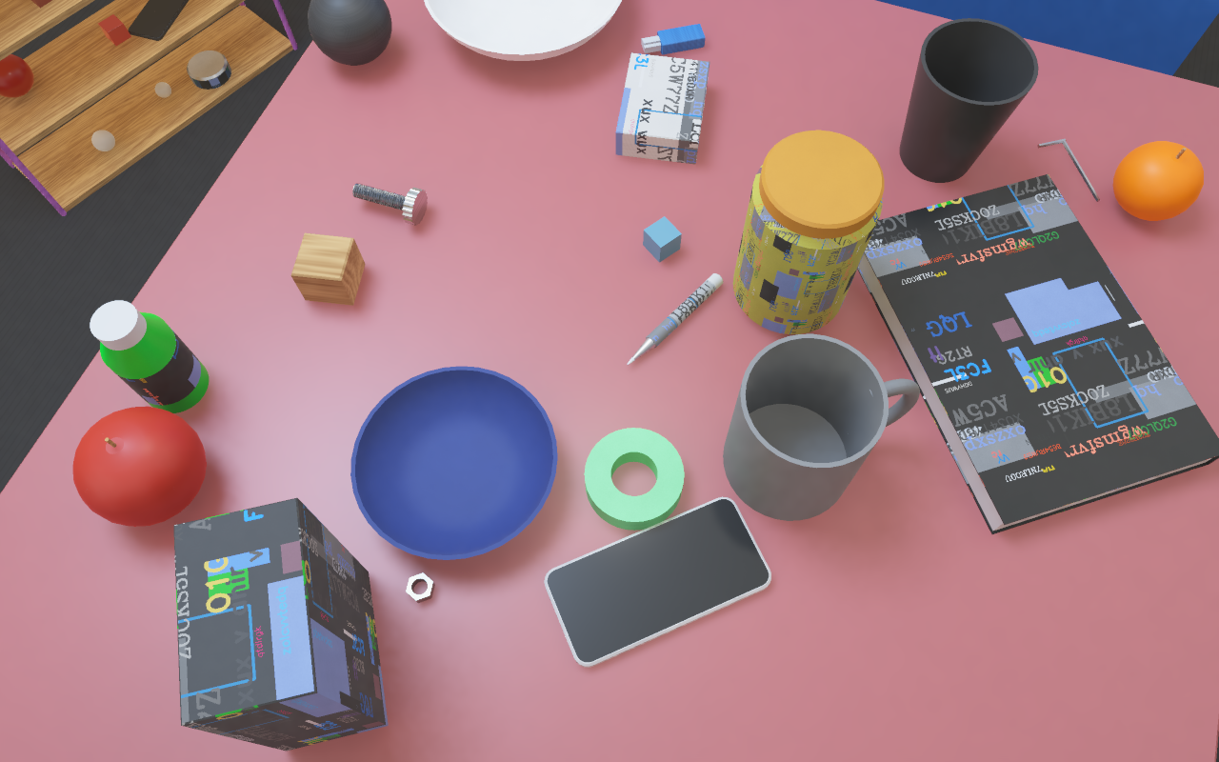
Question: Quick one: depth of the nut seen at (416, 580)? Tell me briefly.
Answer: The depth of the nut seen at (416, 580) is 24.3 in.

Question: Quick one: depth of pixel (76, 372)? Tell me briefly.
Answer: The depth of pixel (76, 372) is 67.8 in.

Question: Quick one: depth of the cup seen at (970, 73)? Tell me briefly.
Answer: The depth of the cup seen at (970, 73) is 28.9 in.

